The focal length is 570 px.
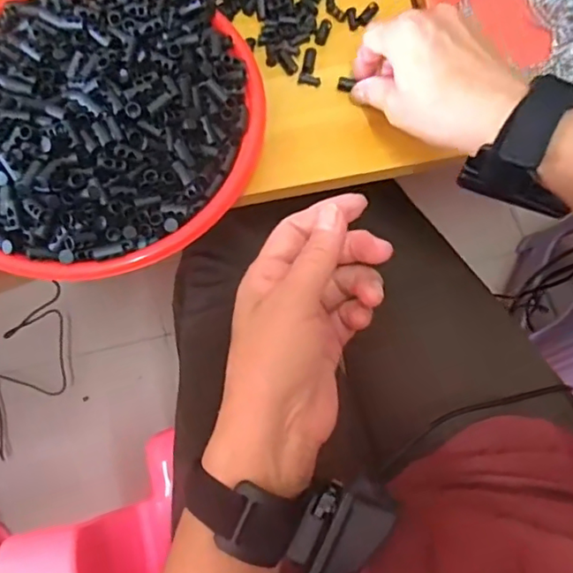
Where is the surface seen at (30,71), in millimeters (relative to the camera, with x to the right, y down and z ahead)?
(-174, -145, 382)

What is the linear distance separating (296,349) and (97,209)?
0.17m

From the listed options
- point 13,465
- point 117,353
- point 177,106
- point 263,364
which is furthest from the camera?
point 117,353

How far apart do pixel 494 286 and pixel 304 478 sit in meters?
0.76

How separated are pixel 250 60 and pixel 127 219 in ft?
0.47

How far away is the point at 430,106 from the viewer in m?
0.35

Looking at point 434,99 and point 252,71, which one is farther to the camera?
point 252,71

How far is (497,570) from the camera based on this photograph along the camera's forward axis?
0.28 meters

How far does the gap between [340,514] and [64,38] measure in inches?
13.75

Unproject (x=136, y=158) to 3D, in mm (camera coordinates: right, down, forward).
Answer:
(-97, -82, 366)

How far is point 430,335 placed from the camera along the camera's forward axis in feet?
1.80

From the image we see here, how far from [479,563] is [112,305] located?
72.5cm

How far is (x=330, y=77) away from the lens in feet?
1.43

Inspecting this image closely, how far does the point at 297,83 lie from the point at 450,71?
0.13 m

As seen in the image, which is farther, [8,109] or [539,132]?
[8,109]

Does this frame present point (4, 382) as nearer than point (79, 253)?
No

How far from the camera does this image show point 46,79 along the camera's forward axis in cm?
38.1

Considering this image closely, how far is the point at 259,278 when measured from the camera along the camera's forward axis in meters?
0.30

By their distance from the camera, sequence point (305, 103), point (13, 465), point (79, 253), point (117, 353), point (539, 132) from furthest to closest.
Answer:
point (117, 353) > point (13, 465) > point (305, 103) > point (79, 253) > point (539, 132)

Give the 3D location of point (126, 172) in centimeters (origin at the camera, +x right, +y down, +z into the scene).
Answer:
(-10.4, -7.4, 36.7)

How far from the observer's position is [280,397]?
0.26 m

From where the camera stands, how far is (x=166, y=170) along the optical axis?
1.235 feet

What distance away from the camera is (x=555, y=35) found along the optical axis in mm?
457
